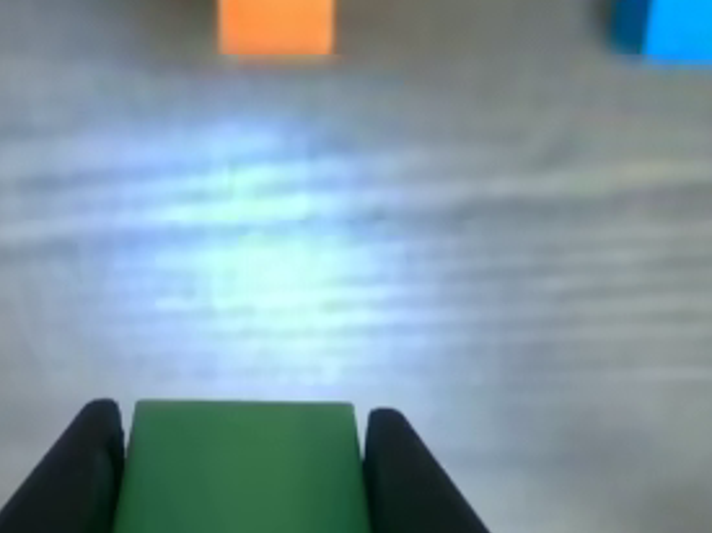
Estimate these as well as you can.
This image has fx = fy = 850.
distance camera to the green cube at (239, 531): 83 mm
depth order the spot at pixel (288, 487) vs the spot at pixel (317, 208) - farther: the spot at pixel (317, 208)
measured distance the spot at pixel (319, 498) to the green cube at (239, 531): 9 mm
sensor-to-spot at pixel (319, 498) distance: 88 mm
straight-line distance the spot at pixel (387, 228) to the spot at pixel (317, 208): 24 mm
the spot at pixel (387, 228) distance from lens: 288 mm
